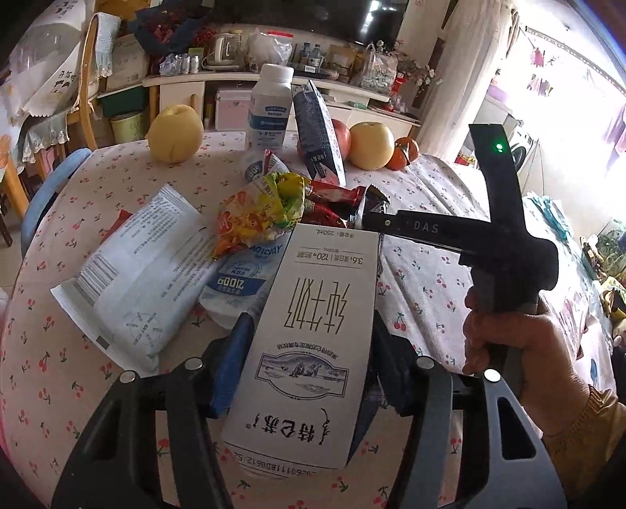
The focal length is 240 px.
the spot at pixel (146, 352) observed depth ... 11 cm
the spot at pixel (373, 379) observed depth ... 9 cm
the spot at pixel (119, 298) observed depth ... 11 cm
